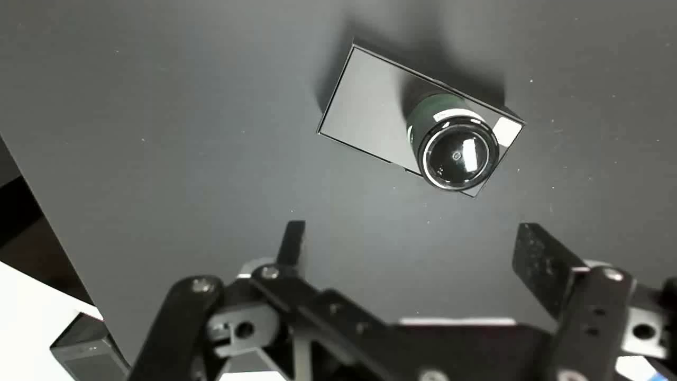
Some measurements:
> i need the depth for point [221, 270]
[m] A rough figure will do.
roughly 0.62 metres
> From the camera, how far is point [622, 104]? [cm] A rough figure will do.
roughly 47 centimetres
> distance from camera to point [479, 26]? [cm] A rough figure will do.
roughly 44 centimetres
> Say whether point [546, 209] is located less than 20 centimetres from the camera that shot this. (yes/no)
no
